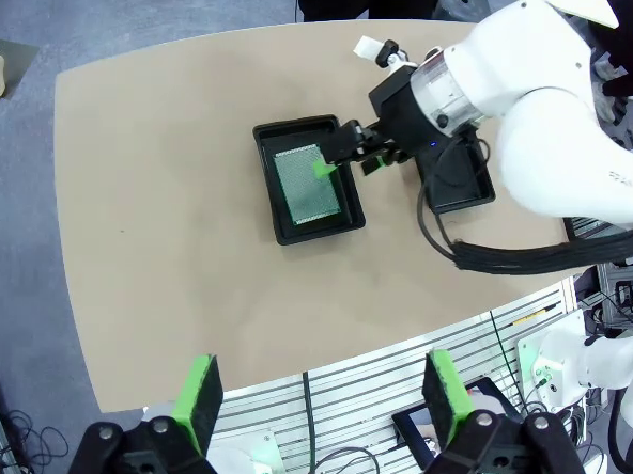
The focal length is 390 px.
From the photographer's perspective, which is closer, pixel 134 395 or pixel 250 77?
pixel 134 395

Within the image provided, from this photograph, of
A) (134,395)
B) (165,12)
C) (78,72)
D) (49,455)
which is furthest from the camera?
(165,12)

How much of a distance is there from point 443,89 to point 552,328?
0.757 m

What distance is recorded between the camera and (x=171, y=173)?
570 millimetres

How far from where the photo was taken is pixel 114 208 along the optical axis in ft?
1.791

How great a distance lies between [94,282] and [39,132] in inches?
49.70

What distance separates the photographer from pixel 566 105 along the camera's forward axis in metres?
0.245

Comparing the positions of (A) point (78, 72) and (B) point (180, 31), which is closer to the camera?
(A) point (78, 72)

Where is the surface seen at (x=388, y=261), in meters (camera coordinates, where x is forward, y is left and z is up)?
(0.620, -0.118, -0.039)

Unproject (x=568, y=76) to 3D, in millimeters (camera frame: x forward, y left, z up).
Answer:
(249, -207, 134)

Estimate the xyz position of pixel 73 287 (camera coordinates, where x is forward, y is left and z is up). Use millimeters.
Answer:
(519, 384, -78)

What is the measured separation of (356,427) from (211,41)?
2.600ft

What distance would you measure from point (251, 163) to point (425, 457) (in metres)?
0.610

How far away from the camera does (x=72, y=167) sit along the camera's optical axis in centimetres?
53.7

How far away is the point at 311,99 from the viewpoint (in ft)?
2.059

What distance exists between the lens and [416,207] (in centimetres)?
64.1

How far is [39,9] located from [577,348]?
99.84 inches

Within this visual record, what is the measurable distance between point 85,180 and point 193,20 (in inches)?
51.97

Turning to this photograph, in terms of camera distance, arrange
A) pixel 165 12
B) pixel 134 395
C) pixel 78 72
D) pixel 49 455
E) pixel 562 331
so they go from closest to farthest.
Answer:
pixel 134 395 → pixel 78 72 → pixel 562 331 → pixel 49 455 → pixel 165 12

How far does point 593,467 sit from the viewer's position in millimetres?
767

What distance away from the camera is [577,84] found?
0.816 feet

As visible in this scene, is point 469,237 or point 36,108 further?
point 36,108

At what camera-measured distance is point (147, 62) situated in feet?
1.902
